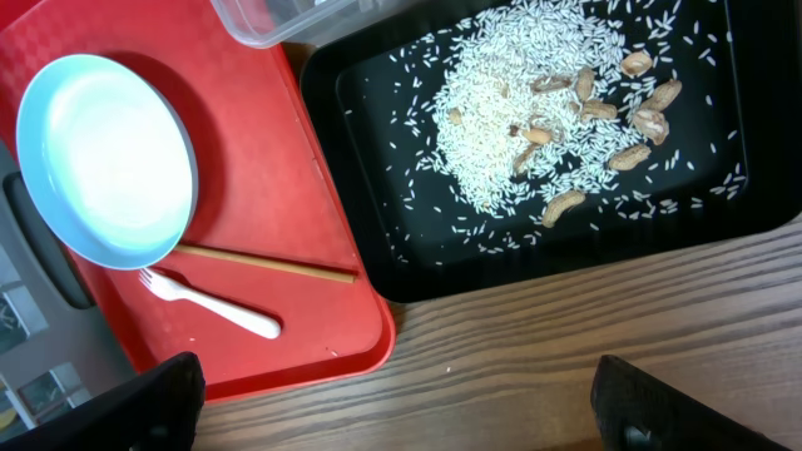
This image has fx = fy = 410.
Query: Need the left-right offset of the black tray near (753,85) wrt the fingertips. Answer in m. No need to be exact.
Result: right: 0.21
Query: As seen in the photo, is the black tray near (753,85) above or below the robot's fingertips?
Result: above
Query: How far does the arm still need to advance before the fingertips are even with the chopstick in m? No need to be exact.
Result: 0.24
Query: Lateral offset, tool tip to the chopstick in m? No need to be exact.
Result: left: 0.12
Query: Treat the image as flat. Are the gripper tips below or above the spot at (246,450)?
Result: above
